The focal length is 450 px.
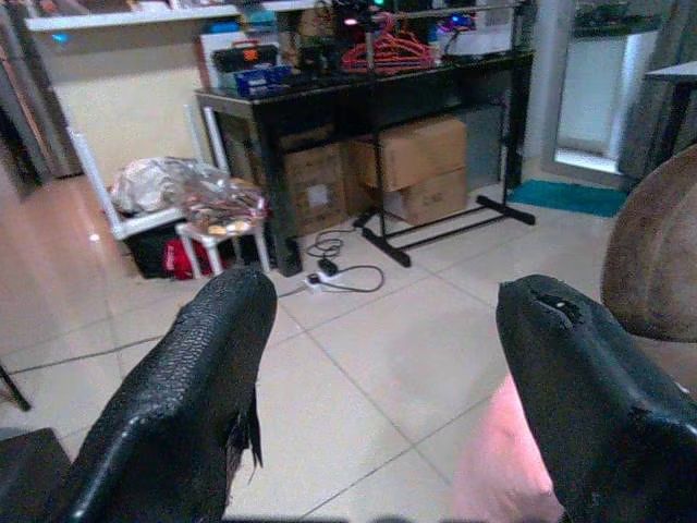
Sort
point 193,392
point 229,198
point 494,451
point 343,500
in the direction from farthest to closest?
1. point 229,198
2. point 343,500
3. point 494,451
4. point 193,392

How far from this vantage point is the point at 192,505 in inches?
2.64

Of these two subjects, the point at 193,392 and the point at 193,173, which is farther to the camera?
the point at 193,173

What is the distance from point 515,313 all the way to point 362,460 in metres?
1.05

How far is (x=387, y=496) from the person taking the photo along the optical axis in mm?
954

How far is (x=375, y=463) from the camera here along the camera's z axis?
102.1 centimetres

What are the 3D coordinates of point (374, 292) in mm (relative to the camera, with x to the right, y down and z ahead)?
(74, 114, 1600)

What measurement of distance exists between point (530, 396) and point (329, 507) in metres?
0.99

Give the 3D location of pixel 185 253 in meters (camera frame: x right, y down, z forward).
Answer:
(-0.651, -0.029, 1.730)

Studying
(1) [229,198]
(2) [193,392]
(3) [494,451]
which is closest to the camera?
(2) [193,392]

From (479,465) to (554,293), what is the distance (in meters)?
0.75

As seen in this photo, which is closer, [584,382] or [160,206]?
[584,382]

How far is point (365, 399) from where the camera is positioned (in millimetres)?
1180

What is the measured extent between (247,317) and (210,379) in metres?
0.01

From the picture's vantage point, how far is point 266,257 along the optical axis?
5.745ft

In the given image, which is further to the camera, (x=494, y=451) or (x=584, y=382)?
(x=494, y=451)

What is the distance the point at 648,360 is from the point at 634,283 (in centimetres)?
78.8

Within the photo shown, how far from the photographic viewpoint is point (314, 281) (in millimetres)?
1638

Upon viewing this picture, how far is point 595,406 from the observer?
69 millimetres

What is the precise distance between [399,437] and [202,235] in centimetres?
95.8

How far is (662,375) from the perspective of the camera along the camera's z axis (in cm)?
6.5

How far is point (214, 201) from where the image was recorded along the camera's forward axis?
5.002 feet

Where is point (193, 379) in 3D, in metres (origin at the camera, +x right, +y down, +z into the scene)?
(-0.023, 0.017, 0.064)
